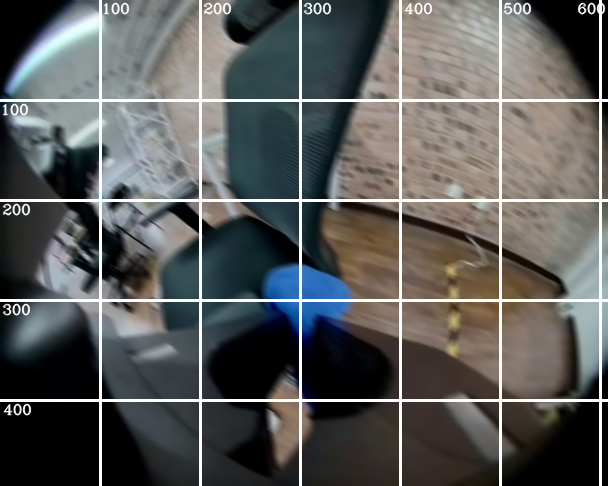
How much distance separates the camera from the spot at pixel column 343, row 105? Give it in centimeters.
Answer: 11.9 centimetres
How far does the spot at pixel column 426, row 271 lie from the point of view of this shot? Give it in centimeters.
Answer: 74.8 centimetres
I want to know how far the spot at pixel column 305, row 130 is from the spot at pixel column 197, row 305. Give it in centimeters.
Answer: 45.8 centimetres
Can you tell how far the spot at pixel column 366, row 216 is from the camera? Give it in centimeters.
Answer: 114.9 centimetres
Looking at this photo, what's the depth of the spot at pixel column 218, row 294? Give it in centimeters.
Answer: 33.3 centimetres
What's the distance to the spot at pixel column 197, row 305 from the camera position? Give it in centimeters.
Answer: 31.2 centimetres
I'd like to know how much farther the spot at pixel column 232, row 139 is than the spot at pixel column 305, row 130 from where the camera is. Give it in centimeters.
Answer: 18.3 centimetres
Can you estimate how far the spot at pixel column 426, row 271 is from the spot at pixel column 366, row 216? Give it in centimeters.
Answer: 61.6 centimetres
